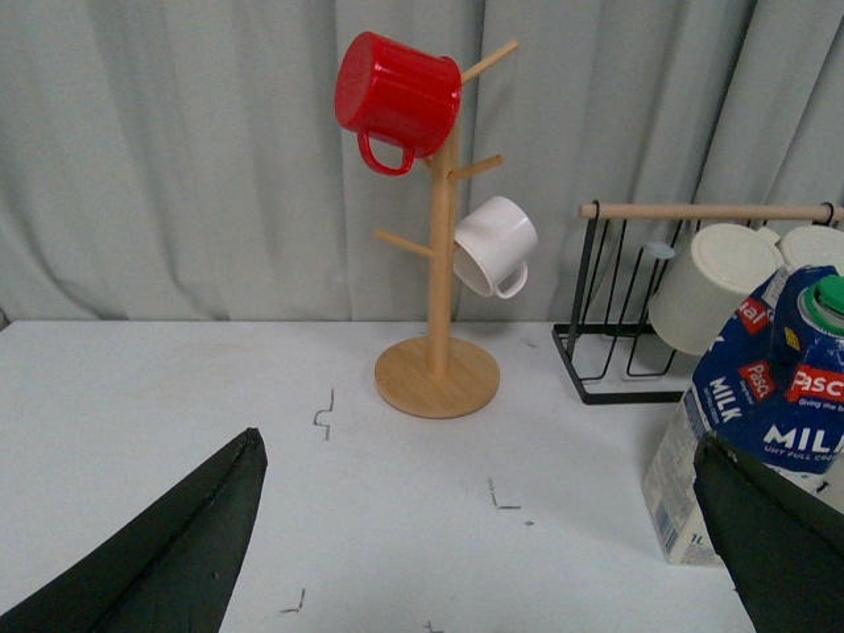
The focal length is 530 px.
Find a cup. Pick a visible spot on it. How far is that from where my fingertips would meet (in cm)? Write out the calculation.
Where the fingertips would meet: at (467, 435), depth ≈ 10.2 cm
Cup: at (496, 236), depth ≈ 46.2 cm
Ahead = object depth − fingertip depth = 46.2 − 10.2 = 36.0 cm
Right of the fingertips ≈ 5.7 cm
Down from the fingertips ≈ -9.8 cm
Straight-line distance = √(ahead² + right² + down²) = √(36.0² + 5.7² + (-9.8)²) = 37.7 cm
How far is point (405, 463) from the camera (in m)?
0.44
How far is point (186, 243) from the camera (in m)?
0.55
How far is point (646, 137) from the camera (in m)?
0.50
